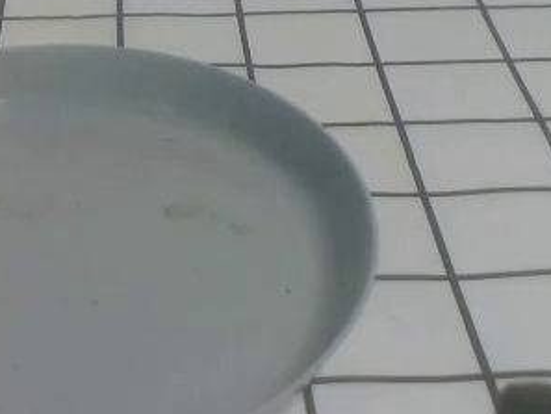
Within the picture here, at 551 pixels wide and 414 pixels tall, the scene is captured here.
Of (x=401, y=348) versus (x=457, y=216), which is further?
(x=457, y=216)

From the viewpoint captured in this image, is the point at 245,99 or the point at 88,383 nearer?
the point at 88,383

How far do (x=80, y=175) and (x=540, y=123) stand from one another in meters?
0.17

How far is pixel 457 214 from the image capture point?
0.37 meters

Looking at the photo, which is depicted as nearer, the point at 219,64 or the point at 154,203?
the point at 154,203

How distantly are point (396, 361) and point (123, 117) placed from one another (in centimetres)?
13.9

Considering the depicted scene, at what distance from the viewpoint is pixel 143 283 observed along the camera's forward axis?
33.1 cm

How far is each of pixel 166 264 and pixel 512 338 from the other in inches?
4.02

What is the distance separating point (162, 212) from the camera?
1.171ft

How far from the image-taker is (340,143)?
40.0 cm

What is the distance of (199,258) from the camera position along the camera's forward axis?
0.34 metres

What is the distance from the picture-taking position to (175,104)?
0.40 m

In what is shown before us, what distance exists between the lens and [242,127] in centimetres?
38.7

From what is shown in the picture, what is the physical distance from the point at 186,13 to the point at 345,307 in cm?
18.9

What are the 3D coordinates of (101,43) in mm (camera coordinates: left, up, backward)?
(68, 64, -440)

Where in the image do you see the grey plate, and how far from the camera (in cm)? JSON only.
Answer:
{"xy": [38, 258], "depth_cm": 33.7}

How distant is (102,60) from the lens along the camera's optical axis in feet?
1.32

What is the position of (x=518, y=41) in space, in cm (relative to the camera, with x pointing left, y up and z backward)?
(-9.4, 6.4, -45.8)
